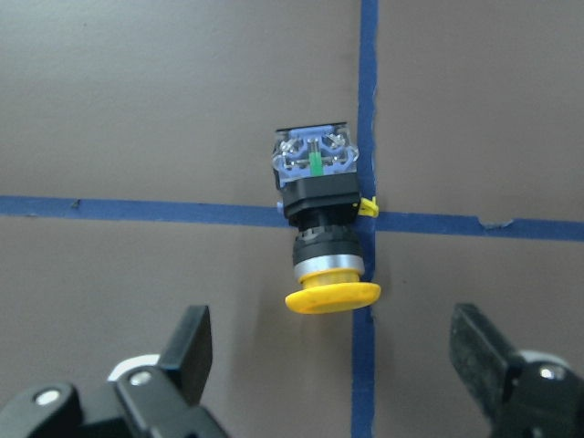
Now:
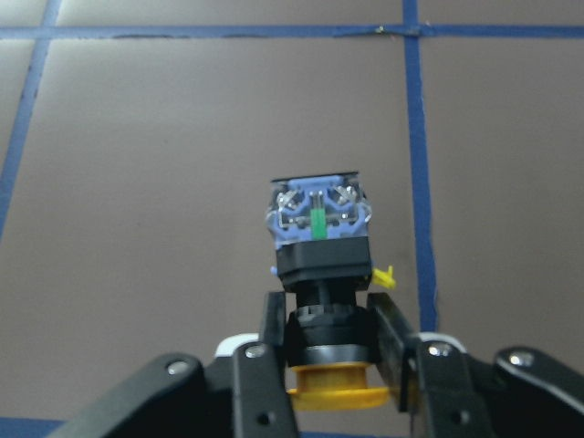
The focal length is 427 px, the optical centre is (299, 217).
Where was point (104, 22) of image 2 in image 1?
out of view
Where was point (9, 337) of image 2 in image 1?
out of view
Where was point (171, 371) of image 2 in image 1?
on the gripper
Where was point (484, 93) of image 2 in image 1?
out of view
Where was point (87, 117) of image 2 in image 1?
out of view
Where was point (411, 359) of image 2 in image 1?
on the gripper
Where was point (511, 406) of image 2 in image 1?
on the gripper
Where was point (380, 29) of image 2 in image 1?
out of view
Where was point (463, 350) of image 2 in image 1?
on the gripper
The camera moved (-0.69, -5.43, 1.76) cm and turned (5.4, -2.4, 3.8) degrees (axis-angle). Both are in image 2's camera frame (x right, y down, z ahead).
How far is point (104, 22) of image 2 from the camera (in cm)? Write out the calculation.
Match in image 1: out of view, so can't triangulate
Estimated depth ≈ 32.4 cm
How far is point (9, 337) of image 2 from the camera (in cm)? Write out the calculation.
Match in image 1: out of view, so can't triangulate
Estimated depth ≈ 25.4 cm
